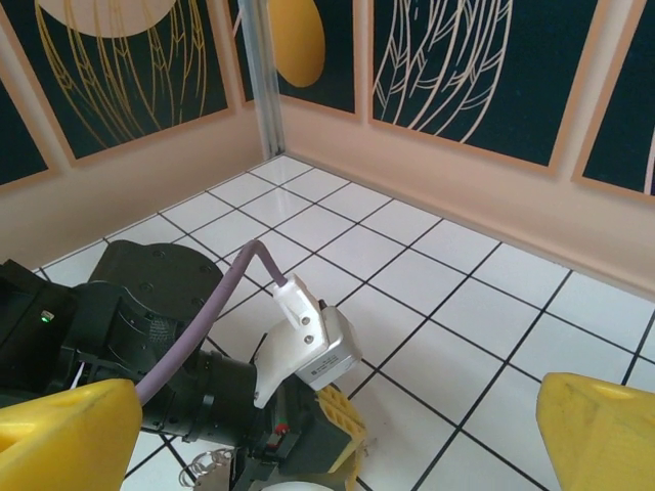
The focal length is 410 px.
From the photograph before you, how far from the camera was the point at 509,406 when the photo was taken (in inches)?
15.66

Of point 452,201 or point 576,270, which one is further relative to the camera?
point 452,201

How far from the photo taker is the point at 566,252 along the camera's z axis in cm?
58.1

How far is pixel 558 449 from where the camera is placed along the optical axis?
3.36 inches

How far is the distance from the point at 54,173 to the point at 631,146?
0.824 meters

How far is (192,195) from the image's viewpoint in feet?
2.538

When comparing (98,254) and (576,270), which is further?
(98,254)

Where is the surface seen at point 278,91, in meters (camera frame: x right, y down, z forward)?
(-0.104, -0.342, 0.872)

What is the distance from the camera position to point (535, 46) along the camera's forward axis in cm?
49.2

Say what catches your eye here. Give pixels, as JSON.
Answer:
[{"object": "purple cable", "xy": [213, 306]}]

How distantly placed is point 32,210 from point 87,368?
1.835 feet

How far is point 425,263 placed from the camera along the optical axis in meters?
0.576

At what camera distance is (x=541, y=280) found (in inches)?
20.96

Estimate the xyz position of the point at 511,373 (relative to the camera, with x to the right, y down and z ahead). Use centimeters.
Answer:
(19.5, 13.2, 42.6)

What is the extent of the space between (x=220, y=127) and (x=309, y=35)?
0.846ft

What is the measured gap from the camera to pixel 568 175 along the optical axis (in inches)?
21.04

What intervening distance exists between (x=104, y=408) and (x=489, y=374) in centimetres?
42.1

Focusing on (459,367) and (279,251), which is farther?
(279,251)
